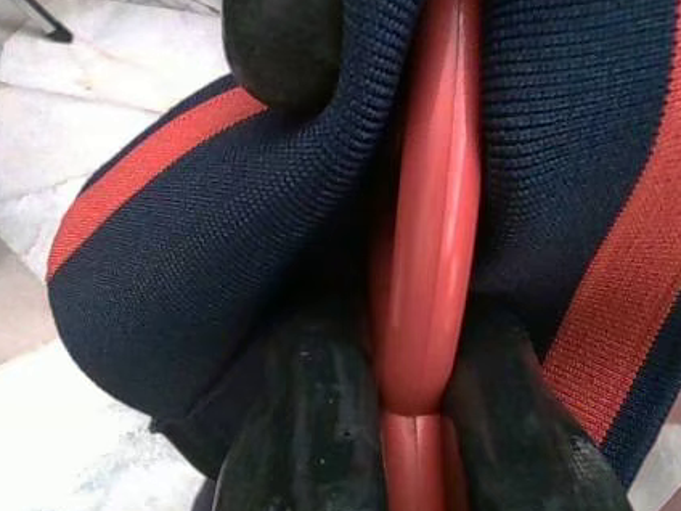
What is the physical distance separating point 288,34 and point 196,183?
0.030m

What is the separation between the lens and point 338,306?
79mm

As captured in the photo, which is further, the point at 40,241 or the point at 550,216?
the point at 40,241

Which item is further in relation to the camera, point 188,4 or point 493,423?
point 188,4

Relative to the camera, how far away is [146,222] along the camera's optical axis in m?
0.094

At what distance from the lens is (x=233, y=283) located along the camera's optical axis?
0.088m

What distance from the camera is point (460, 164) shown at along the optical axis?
0.222 ft

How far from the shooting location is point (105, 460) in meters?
0.777

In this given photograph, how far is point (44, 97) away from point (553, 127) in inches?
40.93

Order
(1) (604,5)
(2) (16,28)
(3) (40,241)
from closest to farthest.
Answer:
(1) (604,5), (3) (40,241), (2) (16,28)

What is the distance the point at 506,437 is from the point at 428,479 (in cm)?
1.1

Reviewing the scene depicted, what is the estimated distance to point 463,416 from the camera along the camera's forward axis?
0.223ft

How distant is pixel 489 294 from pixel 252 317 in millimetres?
33

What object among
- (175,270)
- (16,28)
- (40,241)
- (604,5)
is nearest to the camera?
(604,5)

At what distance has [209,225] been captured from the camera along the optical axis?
0.086 metres

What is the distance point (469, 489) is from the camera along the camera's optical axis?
0.208 ft

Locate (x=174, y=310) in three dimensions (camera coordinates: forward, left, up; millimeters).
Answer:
(93, 24, -8)

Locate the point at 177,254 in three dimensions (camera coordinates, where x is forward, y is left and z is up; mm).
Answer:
(90, 23, 0)

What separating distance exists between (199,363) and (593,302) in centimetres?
5.8

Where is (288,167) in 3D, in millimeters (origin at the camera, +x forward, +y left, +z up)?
(74, 6, 10)

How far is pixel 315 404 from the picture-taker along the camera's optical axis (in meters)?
0.065

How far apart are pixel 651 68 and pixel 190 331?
68 mm

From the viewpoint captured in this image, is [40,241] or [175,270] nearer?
[175,270]
